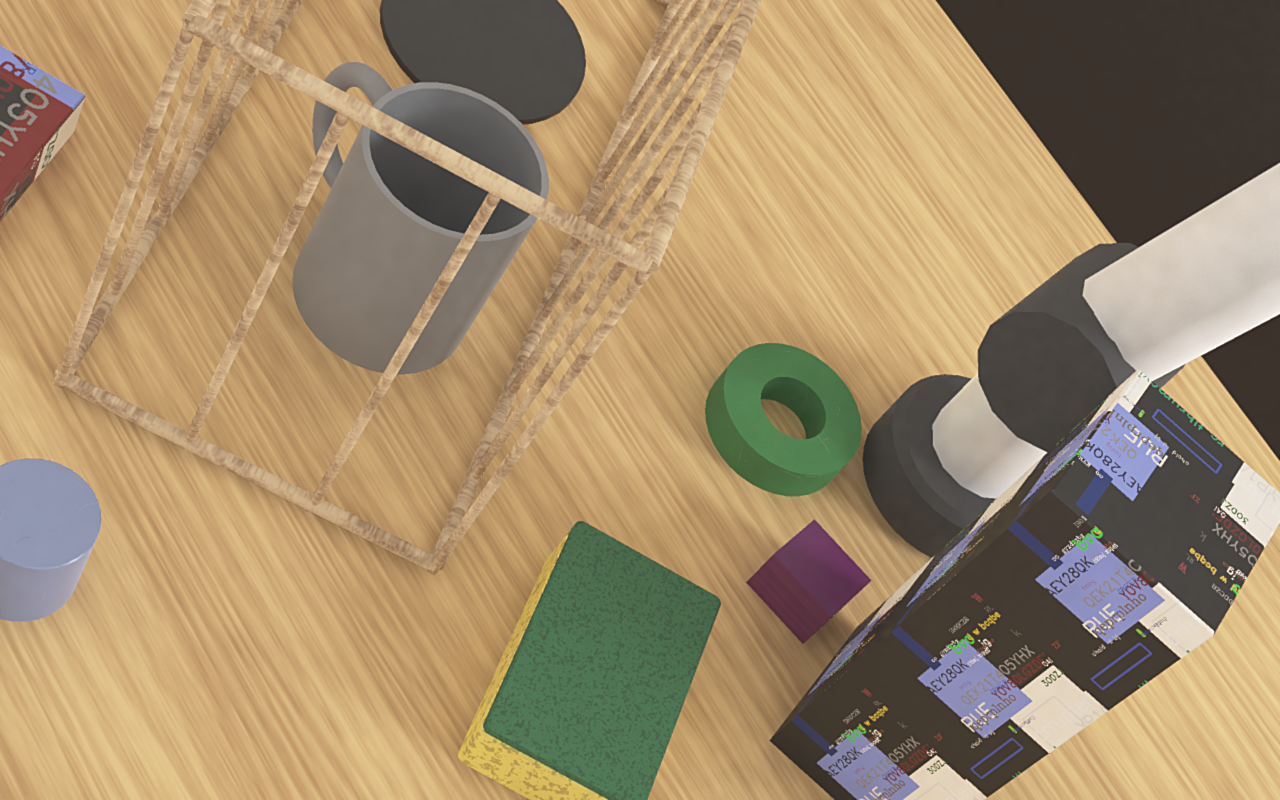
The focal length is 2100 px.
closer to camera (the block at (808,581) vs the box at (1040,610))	the box
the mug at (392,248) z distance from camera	799 mm
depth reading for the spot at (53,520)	718 mm
